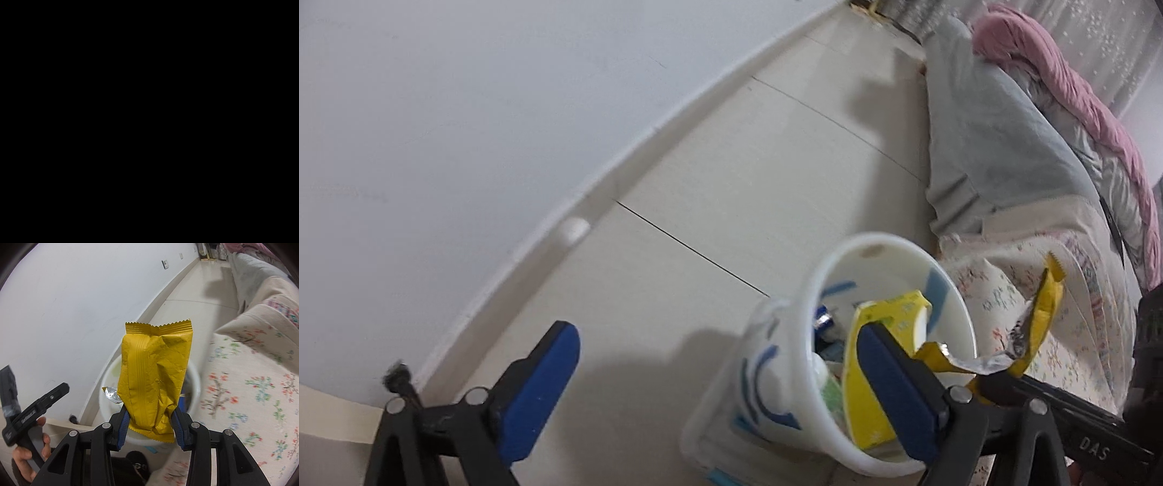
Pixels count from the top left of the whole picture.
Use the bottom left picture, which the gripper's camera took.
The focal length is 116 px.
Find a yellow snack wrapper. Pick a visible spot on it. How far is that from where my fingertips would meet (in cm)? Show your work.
Where the fingertips would meet: pixel (151, 406), depth ≈ 12.9 cm
Yellow snack wrapper: pixel (156, 377), depth ≈ 9.0 cm
Ahead = object depth - fingertip depth = 9.0 - 12.9 = -3.9 cm
Right of the fingertips ≈ 0.4 cm
Down from the fingertips ≈ -3.4 cm
Total distance = √(ahead² + right² + down²) = √((-3.9)² + 0.4² + (-3.4)²) = 5.2 cm
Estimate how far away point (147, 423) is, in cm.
10.0
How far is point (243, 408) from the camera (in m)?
0.106
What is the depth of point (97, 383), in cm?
54.9
